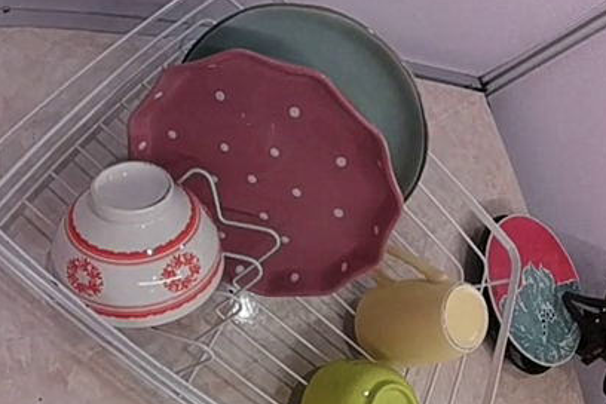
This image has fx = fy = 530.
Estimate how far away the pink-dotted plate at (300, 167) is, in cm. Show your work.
True span: about 18.5 cm
Edge pixels: (183, 65), (369, 270)
Span in pixels = sqrt((369 - 183)^2 + (270 - 65)^2) = 277 px
Distance = focal length * true span / span in pixels = 530 * 18.5 / 277 = 35.4 cm
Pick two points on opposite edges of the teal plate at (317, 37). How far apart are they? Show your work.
True span: about 15.8 cm
Edge pixels: (231, 16), (427, 138)
Span in pixels = sqrt((427 - 231)^2 + (138 - 16)^2) = 231 px
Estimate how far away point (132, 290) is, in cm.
27.6
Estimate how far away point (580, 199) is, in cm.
80.5
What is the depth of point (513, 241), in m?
0.696
